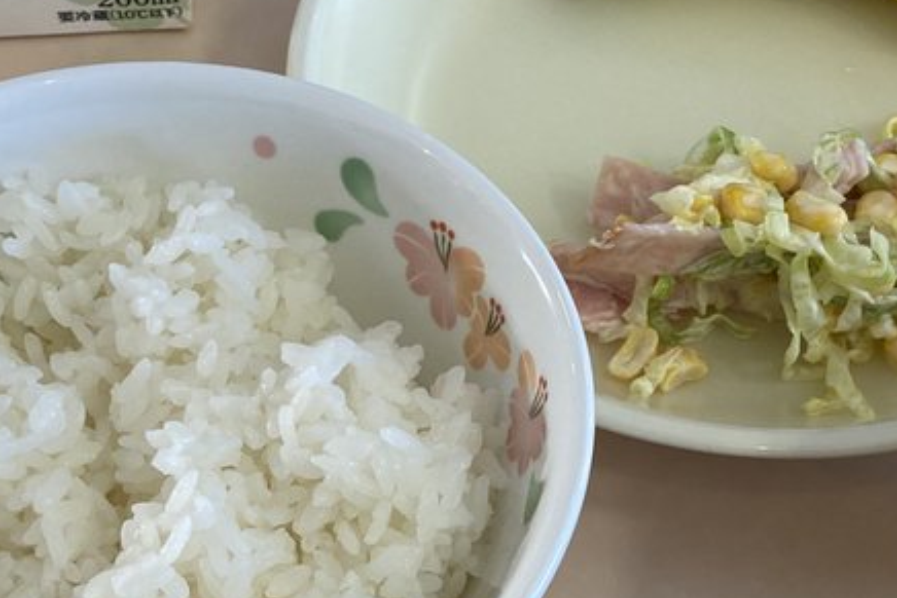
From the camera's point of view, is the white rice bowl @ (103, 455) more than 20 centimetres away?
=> yes
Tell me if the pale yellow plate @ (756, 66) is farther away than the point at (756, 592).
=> yes
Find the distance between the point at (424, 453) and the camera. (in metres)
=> Somewhere near 0.339 metres.
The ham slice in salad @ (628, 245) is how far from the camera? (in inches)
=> I'd estimate 15.3 inches.
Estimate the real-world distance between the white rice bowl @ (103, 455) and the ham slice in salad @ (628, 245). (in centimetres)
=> About 9.6 centimetres apart.
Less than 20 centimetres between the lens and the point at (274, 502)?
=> no
